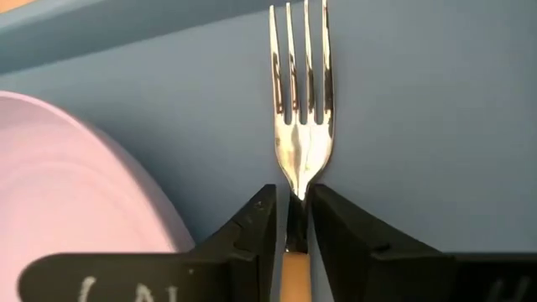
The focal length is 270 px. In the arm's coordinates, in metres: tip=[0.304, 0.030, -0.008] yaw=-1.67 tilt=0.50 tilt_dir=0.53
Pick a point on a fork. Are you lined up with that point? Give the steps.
Fork: pixel (303, 138)
Where the gripper would land: (295, 200)
Error right in the picture ≈ 0.004 m
Error up in the picture ≈ 0.024 m
Picture right, in the arm's axes = (cos(yaw), sin(yaw)) = (cos(-1.67), sin(-1.67)) = (-0.099, -0.995)
Picture up, in the arm's axes = (-sin(yaw), cos(yaw)) = (0.995, -0.099)
Move = error right × picture right + error up × picture up = 0.004 × (-0.099, -0.995) + 0.024 × (0.995, -0.099) = (0.023, -0.006) m
Target = tip + move = (0.304, 0.030) + (0.023, -0.006) = (0.327, 0.024) m
Distance to move = √(0.023² + (-0.006)²) = 0.024 m
Lined up (within 0.02 m)? 0.024 ≥ 0.02, so no
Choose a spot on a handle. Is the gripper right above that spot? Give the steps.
Handle: pixel (294, 285)
Where the gripper would land: (295, 200)
Error right in the picture ≈ -0.002 m
Error up in the picture ≈ -0.034 m
Picture right, in the arm's axes = (cos(yaw), sin(yaw)) = (cos(-1.67), sin(-1.67)) = (-0.099, -0.995)
Picture up, in the arm's axes = (-sin(yaw), cos(yaw)) = (0.995, -0.099)
Move = error right × picture right + error up × picture up = -0.002 × (-0.099, -0.995) + (-0.034) × (0.995, -0.099) = (-0.034, 0.005) m
Target = tip + move = (0.304, 0.030) + (-0.034, 0.005) = (0.270, 0.035) m
Distance to move = √((-0.034)² + 0.005²) = 0.034 m
Lined up (within 0.02 m)? 0.034 ≥ 0.02, so no
